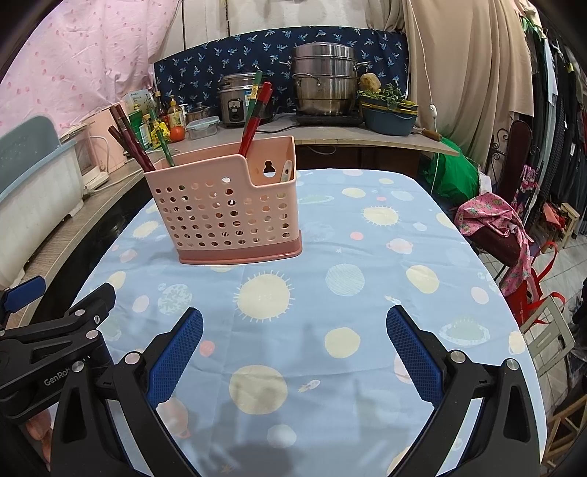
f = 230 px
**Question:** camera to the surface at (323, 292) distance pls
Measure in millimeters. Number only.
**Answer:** 256

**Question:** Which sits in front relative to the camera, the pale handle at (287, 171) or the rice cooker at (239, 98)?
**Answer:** pale handle

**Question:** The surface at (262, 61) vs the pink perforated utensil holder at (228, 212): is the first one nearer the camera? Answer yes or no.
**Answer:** no

